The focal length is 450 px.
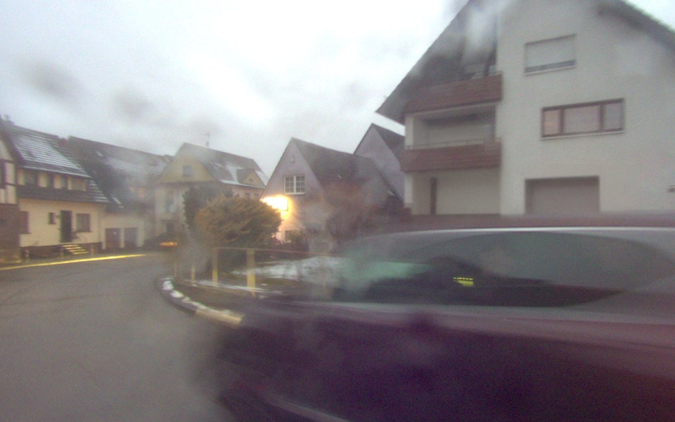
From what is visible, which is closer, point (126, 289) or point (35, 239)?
point (126, 289)

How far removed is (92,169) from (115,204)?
437cm

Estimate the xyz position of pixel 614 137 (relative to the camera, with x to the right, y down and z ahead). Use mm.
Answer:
(10743, -2771, 17363)

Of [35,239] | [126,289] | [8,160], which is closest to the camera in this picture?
[126,289]

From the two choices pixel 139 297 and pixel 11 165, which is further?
pixel 11 165

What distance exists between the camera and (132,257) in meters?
33.3

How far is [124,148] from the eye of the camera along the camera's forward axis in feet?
169

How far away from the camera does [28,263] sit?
78.2 feet

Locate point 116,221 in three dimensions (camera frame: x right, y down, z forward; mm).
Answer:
(-18576, 866, 38358)

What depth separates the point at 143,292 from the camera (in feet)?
45.6

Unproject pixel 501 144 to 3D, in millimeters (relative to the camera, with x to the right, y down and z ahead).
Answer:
(7116, -2807, 19562)

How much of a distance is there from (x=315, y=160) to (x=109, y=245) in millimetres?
20752

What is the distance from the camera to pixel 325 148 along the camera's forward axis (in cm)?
3118

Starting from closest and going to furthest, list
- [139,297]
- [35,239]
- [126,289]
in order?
[139,297]
[126,289]
[35,239]

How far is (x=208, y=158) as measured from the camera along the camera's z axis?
49.9 meters

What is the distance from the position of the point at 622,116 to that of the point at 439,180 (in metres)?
8.09

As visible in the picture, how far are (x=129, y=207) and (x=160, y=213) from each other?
30.2 feet

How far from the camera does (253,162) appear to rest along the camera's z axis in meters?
59.8

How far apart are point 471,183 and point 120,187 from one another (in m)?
33.3

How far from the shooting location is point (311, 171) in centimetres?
2750

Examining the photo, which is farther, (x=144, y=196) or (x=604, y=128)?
(x=144, y=196)

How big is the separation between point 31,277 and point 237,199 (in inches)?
346

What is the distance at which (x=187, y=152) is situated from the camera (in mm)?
48222
